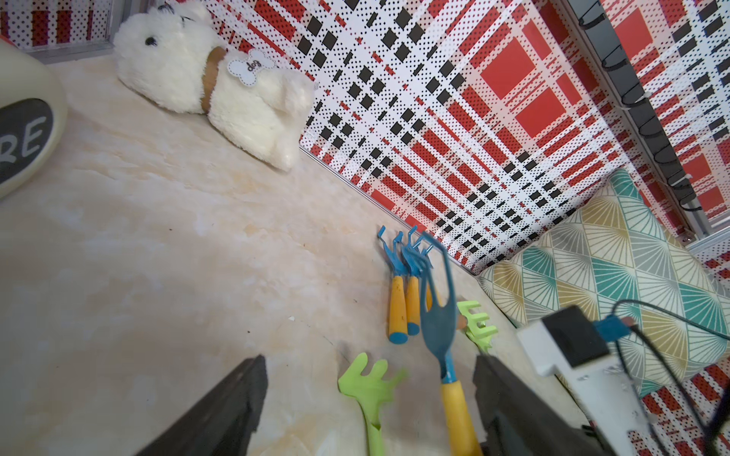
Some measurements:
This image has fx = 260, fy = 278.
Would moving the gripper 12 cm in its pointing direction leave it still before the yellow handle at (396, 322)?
Yes.
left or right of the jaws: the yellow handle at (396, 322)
Right.
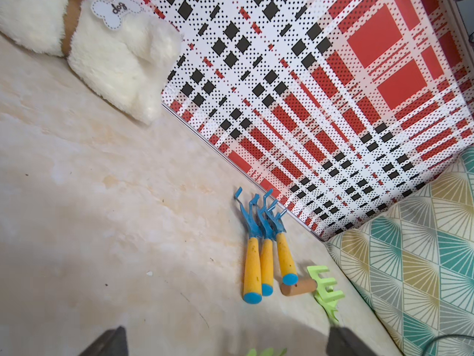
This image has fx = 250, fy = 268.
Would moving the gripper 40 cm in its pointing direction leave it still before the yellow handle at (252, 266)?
No.
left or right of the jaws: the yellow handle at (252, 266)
Right.
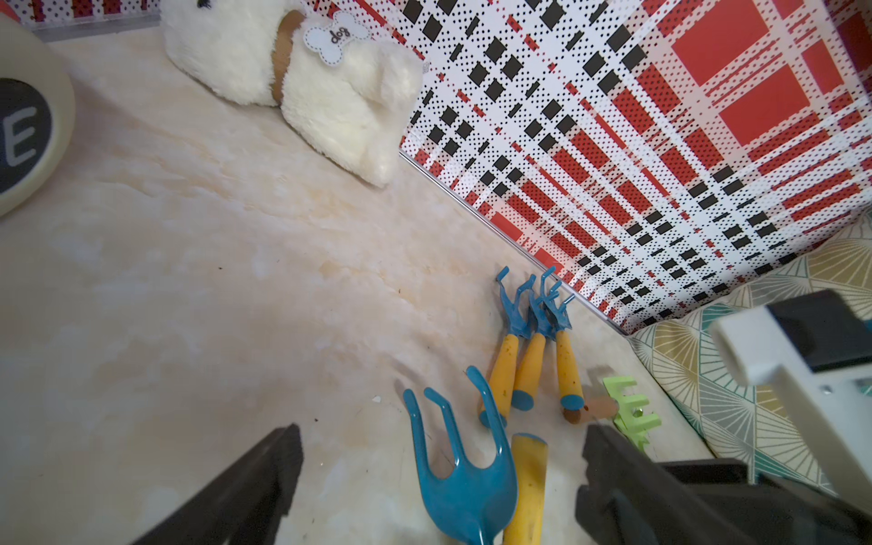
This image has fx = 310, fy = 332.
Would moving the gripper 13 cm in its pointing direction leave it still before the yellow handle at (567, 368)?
Yes.
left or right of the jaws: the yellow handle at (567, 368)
Right.
